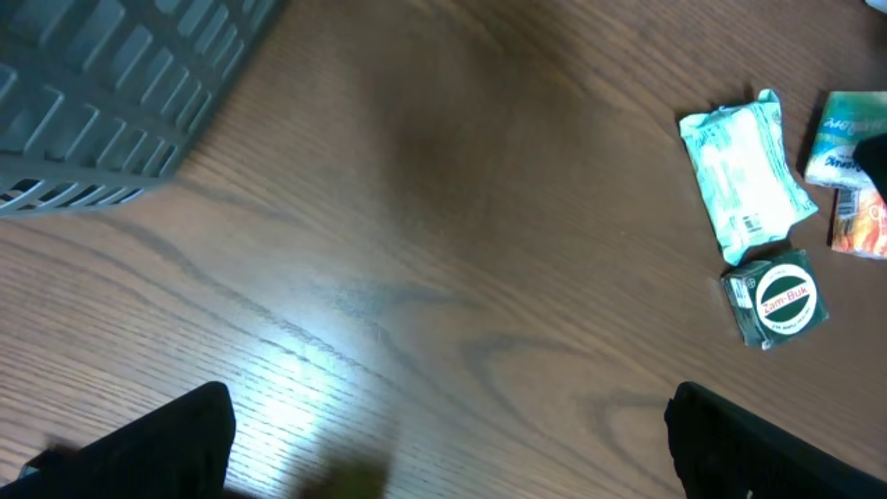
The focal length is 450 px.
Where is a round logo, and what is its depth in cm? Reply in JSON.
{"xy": [786, 289], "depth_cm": 35.5}
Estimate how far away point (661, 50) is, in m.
0.362
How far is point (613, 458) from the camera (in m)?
0.362
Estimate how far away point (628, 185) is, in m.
0.359
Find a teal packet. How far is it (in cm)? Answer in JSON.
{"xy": [756, 200], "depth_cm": 34.2}
